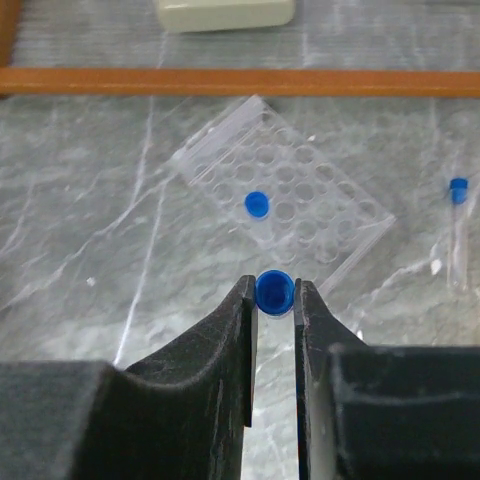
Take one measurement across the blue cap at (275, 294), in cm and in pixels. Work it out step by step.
Actual size ≈ 1.5 cm
Opposite edges: (275, 270), (275, 315)
Apparent size = 315 - 270 = 45 px
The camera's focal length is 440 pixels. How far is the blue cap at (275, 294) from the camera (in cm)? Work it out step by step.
Distance from the camera = focal length · actual size / apparent size = 440 · 1.5 / 45 = 14.7 cm
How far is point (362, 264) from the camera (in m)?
0.309
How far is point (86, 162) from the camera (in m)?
0.326
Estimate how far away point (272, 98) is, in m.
0.347
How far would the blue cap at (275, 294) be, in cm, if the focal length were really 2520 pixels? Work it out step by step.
Distance from the camera = focal length · actual size / apparent size = 2520 · 1.5 / 45 = 84.0 cm
